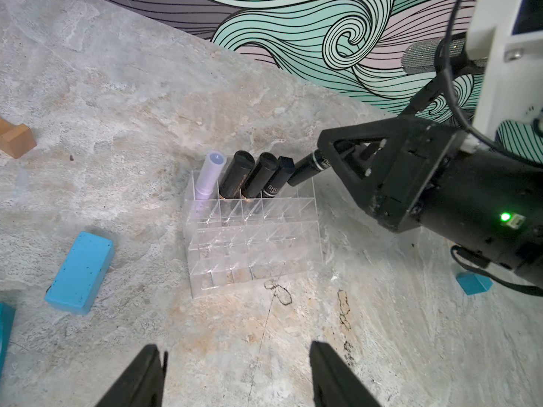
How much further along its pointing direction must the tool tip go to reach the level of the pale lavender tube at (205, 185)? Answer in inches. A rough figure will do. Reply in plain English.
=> Projected onto the approach axis, the distance from the fingertips to the pale lavender tube at (205, 185) comes to 6 inches.
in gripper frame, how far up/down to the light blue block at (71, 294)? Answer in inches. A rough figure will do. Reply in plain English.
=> The up/down offset of the light blue block at (71, 294) from the tool axis, in the gripper's own frame, is 2 inches down.
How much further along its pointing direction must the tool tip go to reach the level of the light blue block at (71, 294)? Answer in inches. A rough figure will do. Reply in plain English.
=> Projected onto the approach axis, the distance from the fingertips to the light blue block at (71, 294) comes to 3 inches.
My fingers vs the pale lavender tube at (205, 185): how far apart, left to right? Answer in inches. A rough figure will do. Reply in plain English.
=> In the left-right direction, the pale lavender tube at (205, 185) is displaced from the claw by 1 inch to the left.
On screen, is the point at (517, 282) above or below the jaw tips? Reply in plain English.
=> The point at (517, 282) appears above the jaw tips in the camera image.
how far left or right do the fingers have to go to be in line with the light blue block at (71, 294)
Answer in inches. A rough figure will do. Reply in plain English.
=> Compared with the fingertips, the light blue block at (71, 294) sits off to the side by 5 inches to the left.
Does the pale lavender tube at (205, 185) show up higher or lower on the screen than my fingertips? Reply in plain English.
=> In the photo, the pale lavender tube at (205, 185) appears higher than the fingertips.
